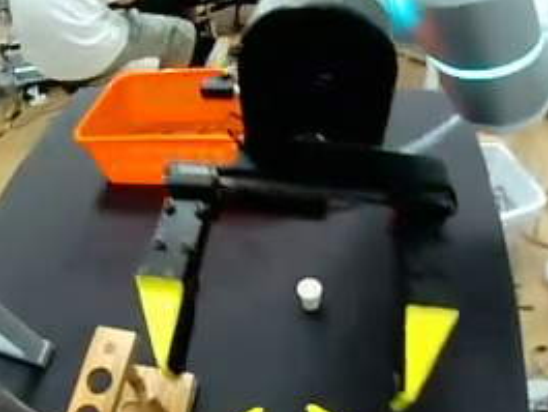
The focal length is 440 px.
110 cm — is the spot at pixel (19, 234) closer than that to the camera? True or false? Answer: true
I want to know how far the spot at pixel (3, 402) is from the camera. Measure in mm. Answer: 168 mm
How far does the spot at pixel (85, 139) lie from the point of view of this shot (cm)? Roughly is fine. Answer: 49 cm
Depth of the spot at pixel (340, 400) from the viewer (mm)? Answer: 346 mm
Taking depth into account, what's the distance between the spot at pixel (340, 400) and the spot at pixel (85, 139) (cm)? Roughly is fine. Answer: 40 cm
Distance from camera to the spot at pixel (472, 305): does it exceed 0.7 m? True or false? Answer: false
